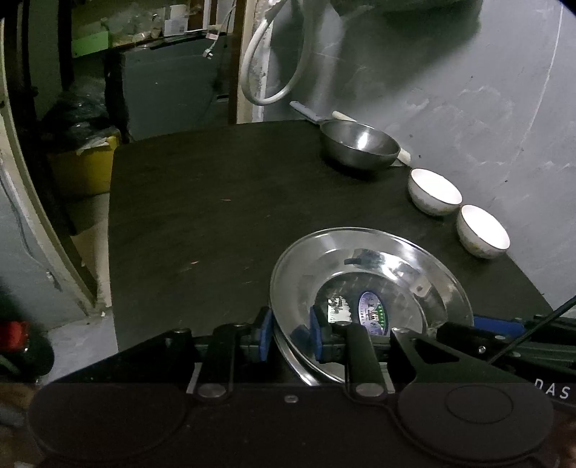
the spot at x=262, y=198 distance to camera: 31 cm
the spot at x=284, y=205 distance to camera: 31 cm
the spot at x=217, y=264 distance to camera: 24 cm
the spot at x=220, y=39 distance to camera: 72 cm
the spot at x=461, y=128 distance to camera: 33 cm
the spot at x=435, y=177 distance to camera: 36 cm
